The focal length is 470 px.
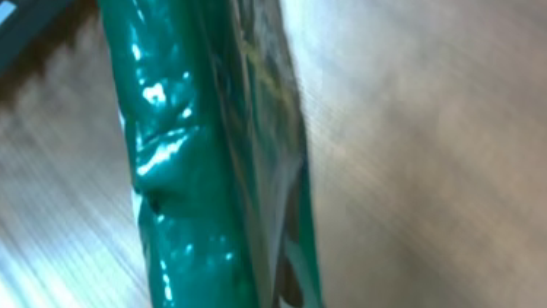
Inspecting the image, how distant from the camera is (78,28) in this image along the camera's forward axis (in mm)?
389

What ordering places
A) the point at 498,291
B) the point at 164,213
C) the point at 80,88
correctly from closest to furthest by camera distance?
the point at 164,213 < the point at 498,291 < the point at 80,88

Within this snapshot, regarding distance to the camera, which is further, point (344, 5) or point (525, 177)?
point (344, 5)

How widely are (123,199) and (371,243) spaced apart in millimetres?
186

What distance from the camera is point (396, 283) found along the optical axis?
305mm

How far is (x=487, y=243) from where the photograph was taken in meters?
0.297

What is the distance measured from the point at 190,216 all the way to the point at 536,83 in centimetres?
30.3

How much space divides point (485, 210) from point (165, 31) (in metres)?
0.282

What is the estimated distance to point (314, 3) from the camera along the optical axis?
0.347m

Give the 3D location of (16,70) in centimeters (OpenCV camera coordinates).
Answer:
(-22.1, -7.1, 39.7)

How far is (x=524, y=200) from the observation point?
297 millimetres

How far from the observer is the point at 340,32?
0.339 m

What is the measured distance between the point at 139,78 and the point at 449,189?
0.277 meters

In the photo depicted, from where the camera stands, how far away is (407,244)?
1.009 feet

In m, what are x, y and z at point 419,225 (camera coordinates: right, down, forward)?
(0.093, 0.046, 0.308)

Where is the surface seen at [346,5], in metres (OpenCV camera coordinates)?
(0.051, -0.104, 0.341)

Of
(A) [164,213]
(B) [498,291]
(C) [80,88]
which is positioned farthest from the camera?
(C) [80,88]

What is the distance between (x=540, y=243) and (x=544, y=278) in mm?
21

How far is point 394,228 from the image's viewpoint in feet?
1.019

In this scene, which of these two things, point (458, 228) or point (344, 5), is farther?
point (344, 5)

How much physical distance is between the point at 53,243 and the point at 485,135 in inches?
12.82

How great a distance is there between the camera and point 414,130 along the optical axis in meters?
0.318

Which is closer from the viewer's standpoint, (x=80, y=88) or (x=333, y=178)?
(x=333, y=178)
